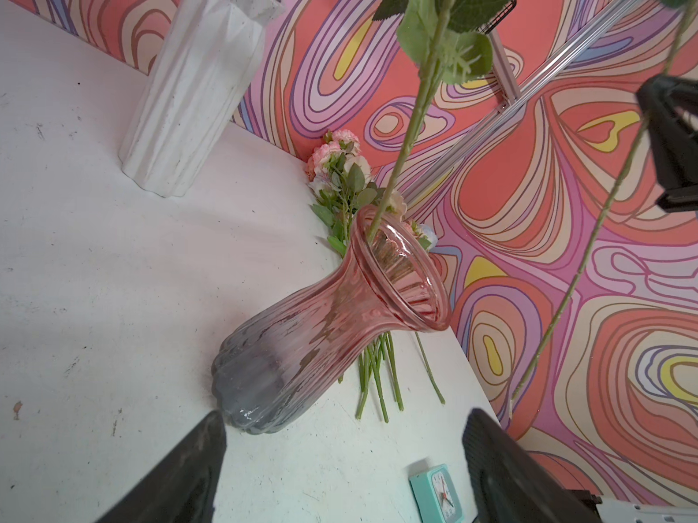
**Question:** If the teal clock's image x-coordinate (increasing rightward) were mistakenly reported using the white vase's, would the value be too large or too small?
**Answer:** too small

**Question:** Suppose the teal clock was accidentally set down in the white vase's spot. To return it, should it go left or right in this view?
**Answer:** right

**Question:** A graduated filter darkens the photo progressively toward its bottom edge. Which of the white vase or the teal clock gets darkened more?
**Answer:** the teal clock

